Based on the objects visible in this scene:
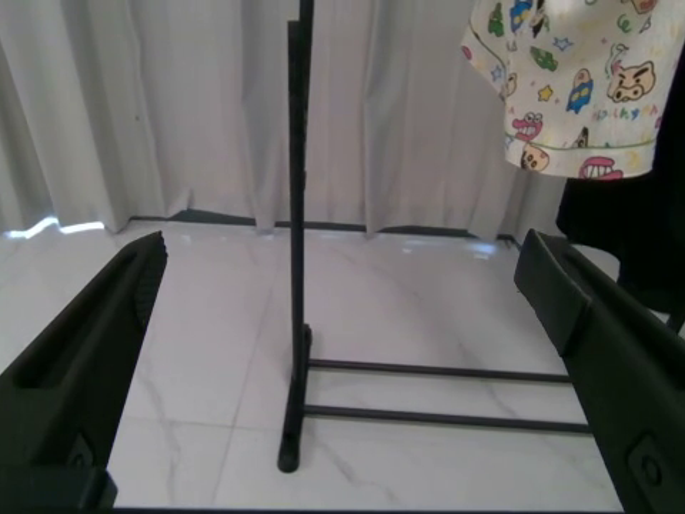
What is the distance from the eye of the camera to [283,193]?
1620mm

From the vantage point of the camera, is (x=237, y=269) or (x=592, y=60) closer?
(x=592, y=60)

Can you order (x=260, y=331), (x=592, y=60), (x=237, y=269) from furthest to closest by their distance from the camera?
(x=237, y=269) → (x=260, y=331) → (x=592, y=60)

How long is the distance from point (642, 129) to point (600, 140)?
0.149 ft

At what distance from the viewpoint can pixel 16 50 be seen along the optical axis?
1.273 meters

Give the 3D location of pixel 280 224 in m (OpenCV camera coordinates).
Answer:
(-0.223, -0.114, 1.651)

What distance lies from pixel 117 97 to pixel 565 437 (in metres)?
1.543

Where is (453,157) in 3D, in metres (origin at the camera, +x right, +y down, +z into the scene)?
(0.361, -0.327, 1.567)

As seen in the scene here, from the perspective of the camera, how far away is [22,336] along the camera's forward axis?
108.9cm

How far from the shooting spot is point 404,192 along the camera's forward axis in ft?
5.393

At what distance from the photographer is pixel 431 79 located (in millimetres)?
1453

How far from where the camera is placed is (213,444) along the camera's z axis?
891 mm

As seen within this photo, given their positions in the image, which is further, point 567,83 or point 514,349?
point 514,349

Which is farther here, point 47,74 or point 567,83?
point 47,74

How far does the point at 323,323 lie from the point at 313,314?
43 mm

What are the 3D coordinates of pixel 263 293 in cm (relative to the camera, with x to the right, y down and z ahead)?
(-22.9, 10.5, 132.6)

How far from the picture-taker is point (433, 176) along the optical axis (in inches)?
63.25

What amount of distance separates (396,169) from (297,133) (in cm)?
93.3

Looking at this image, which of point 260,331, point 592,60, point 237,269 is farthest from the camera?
point 237,269

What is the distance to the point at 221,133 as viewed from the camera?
4.987 ft

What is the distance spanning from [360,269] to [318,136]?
0.452 m

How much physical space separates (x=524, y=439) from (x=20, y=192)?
1.630m

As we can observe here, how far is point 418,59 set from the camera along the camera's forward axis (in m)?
1.426
